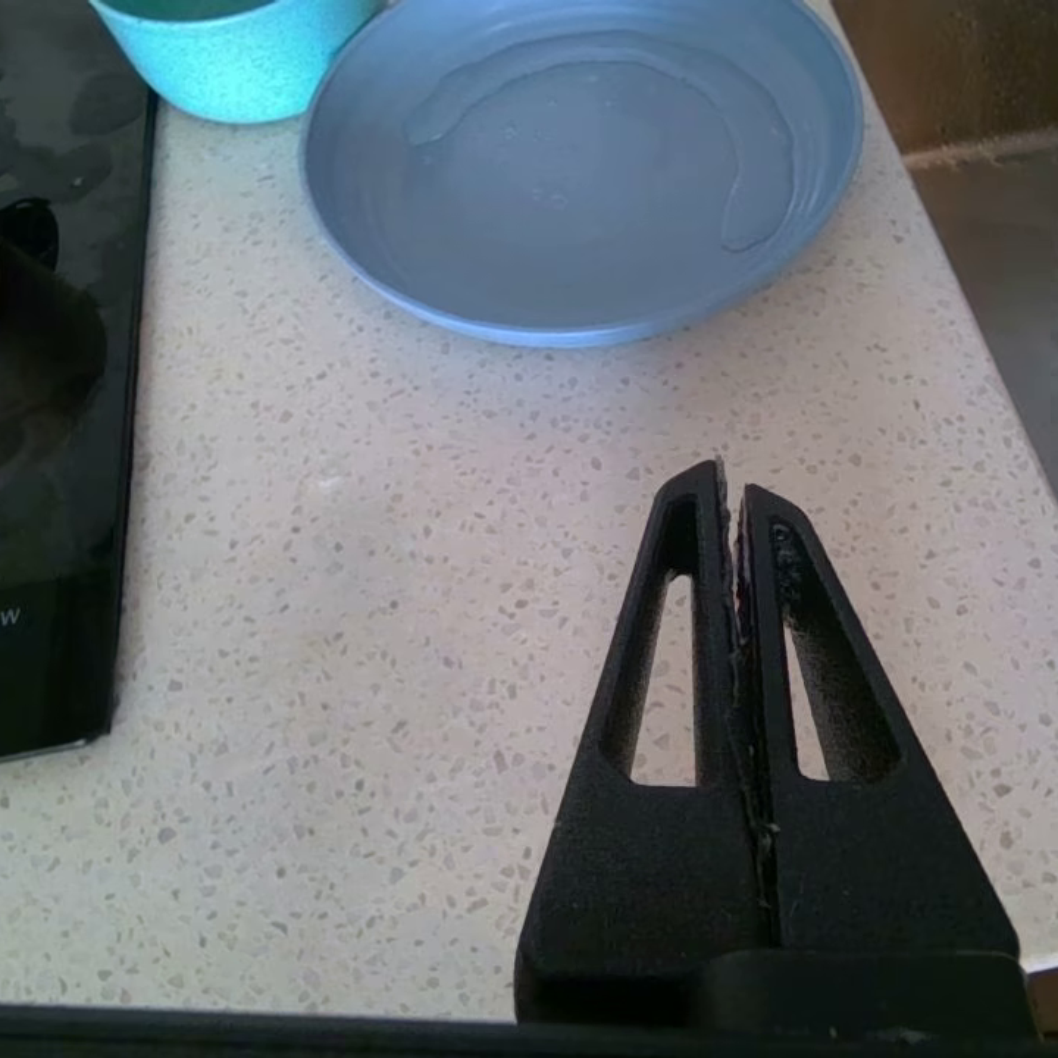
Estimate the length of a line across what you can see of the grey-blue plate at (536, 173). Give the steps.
Real span ≈ 20.1 cm
Opposite edges: (304, 173), (851, 173)
Span in pixels = 851 - 304 = 547 px
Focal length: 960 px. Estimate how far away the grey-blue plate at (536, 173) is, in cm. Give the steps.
Distance from the camera = focal length · real span / span in pixels = 960 · 20.1 / 547 = 35.3 cm
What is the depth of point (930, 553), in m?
0.289
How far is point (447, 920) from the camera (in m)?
0.249
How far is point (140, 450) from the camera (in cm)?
32.4
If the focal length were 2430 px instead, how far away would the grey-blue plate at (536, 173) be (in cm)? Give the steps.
Distance from the camera = focal length · real span / span in pixels = 2430 · 20.1 / 547 = 89.3 cm
